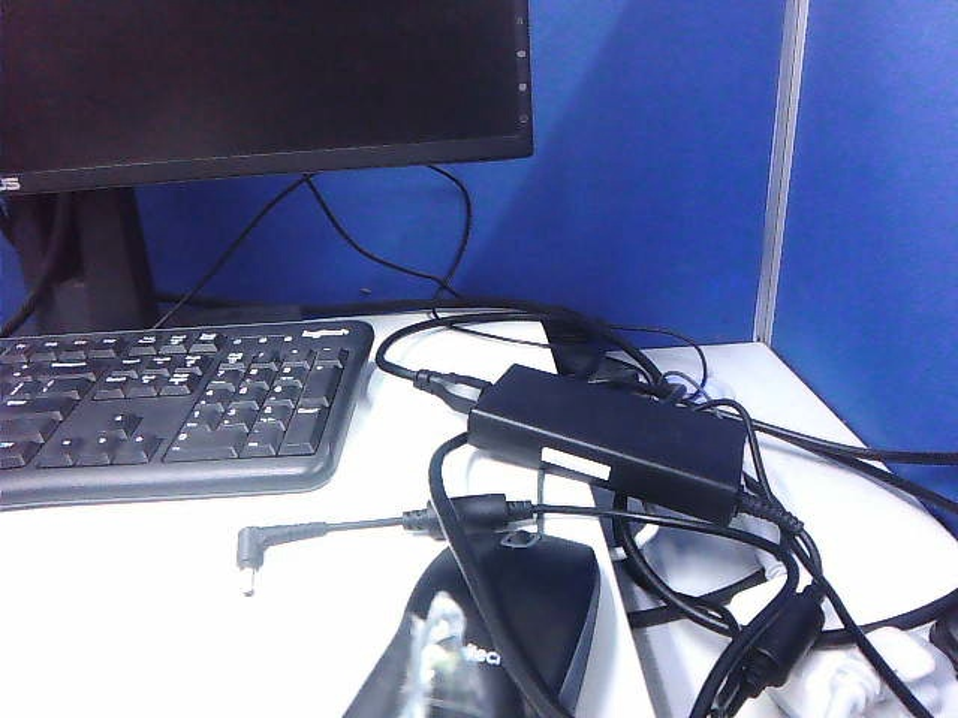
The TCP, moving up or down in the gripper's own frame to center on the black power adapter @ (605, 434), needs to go 12 cm down.
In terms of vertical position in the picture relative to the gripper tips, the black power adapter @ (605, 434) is further up.
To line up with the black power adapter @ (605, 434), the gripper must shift right.
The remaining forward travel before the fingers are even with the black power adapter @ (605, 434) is 20 cm.
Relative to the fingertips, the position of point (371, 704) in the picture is lower.
